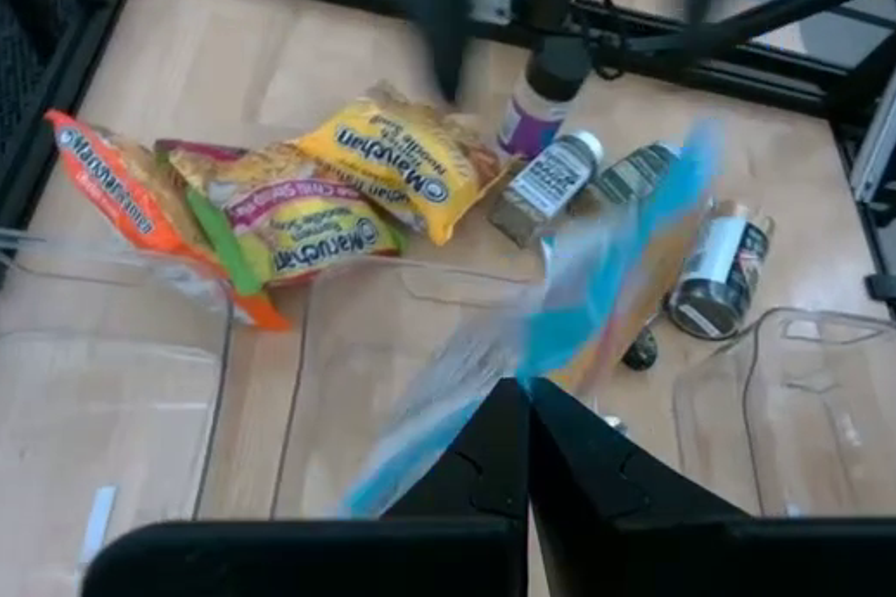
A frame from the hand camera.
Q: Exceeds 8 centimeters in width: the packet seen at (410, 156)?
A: yep
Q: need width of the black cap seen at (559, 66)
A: 4.0 centimeters
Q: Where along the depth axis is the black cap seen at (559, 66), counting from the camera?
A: 39.9 centimeters
